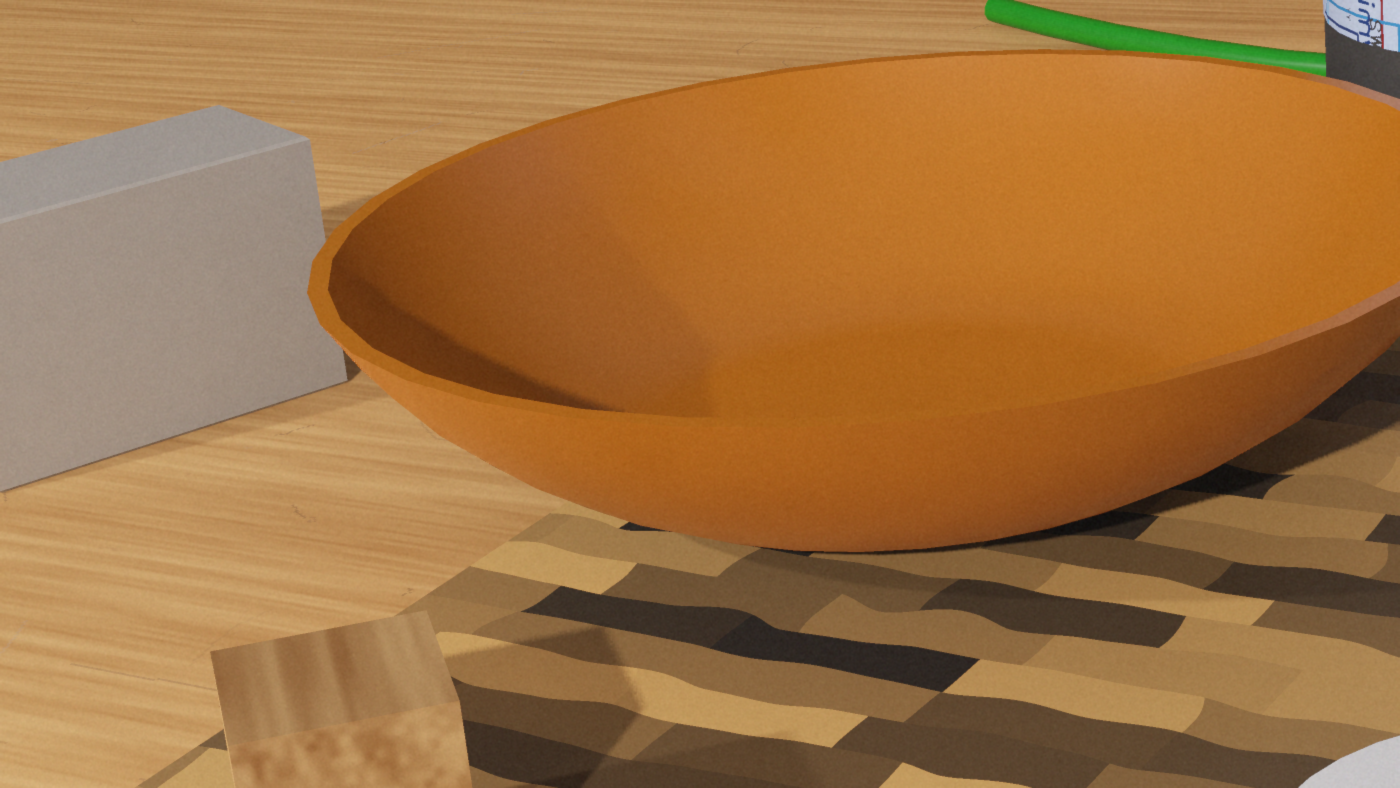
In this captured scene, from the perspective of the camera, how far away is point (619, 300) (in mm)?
497

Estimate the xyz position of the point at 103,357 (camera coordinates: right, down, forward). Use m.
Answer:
(-0.095, -0.006, 0.485)

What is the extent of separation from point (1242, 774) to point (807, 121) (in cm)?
19.7

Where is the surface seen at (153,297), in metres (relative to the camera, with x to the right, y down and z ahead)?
(-0.087, -0.015, 0.488)

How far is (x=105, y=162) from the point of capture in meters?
0.49

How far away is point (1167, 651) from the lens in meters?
0.39

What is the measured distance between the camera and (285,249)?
0.50 meters

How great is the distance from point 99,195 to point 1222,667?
0.650 feet

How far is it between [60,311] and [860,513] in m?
0.15

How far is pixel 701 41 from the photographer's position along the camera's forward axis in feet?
2.31

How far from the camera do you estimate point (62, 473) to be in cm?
48.7

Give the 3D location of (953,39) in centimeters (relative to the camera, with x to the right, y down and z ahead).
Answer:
(5.7, -7.9, 68.2)

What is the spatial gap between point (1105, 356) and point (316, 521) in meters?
0.12

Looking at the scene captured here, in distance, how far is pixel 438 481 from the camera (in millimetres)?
467

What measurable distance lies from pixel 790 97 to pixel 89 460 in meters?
0.13

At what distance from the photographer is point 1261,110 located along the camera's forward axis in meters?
0.49

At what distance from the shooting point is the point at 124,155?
0.50 metres

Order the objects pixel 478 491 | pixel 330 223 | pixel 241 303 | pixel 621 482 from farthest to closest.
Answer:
pixel 330 223 > pixel 241 303 > pixel 478 491 > pixel 621 482

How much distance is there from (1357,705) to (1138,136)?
0.16m

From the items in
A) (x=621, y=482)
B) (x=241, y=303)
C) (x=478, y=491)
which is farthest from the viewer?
(x=241, y=303)

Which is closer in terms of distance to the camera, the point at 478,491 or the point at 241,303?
the point at 478,491

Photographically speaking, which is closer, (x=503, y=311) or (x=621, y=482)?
(x=621, y=482)
